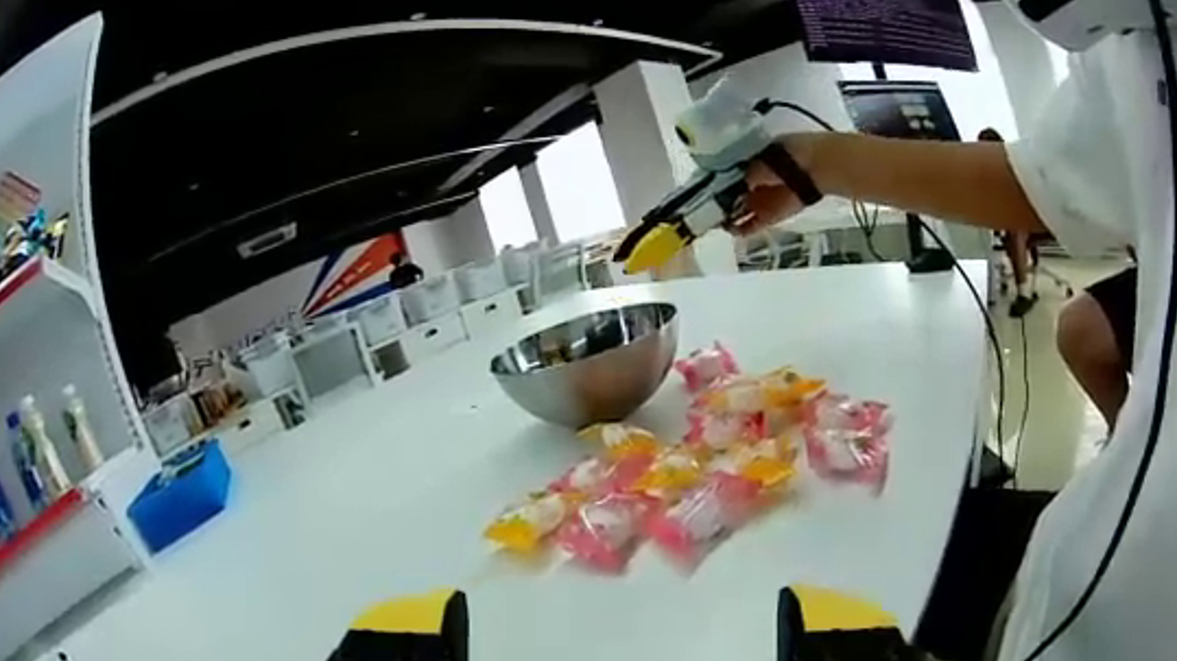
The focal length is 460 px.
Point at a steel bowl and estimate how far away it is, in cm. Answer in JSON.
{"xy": [586, 371], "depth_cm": 37.9}
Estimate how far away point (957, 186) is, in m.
0.29
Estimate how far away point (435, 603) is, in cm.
8.9
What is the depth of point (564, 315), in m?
1.20
